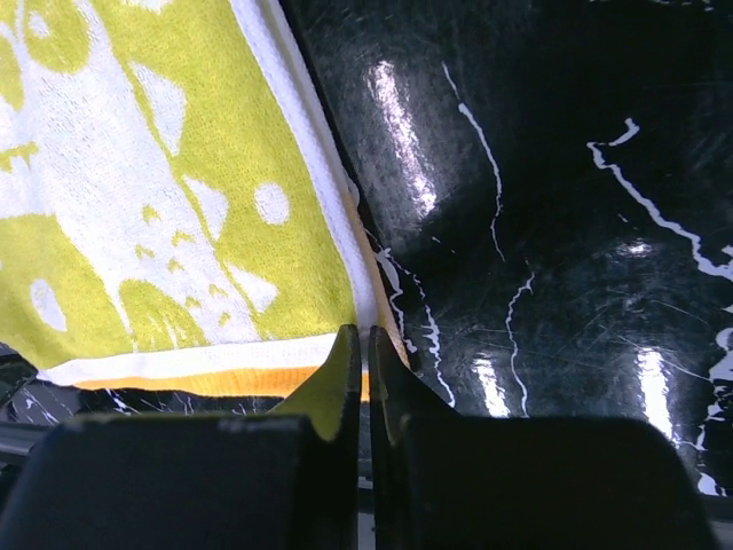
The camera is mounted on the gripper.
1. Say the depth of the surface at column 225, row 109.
13.3 cm
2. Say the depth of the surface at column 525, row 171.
11.2 cm
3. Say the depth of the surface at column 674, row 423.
13.4 cm
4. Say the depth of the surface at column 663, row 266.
11.1 cm
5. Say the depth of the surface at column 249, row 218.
15.1 cm
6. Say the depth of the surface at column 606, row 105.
9.8 cm
